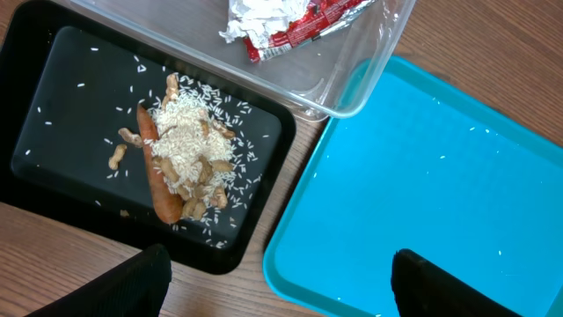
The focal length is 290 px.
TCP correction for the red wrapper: 0.2 centimetres to the right / 5.3 centimetres up
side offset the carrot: 11.7 centimetres to the left
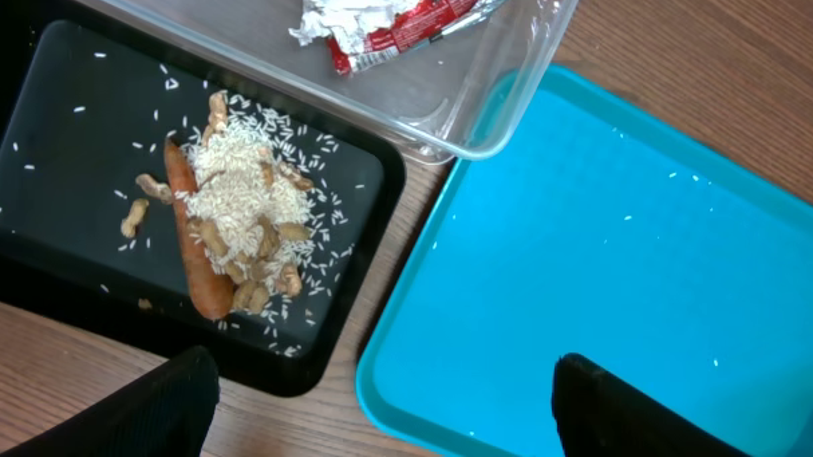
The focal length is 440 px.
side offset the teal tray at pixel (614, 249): 18.3 centimetres to the right
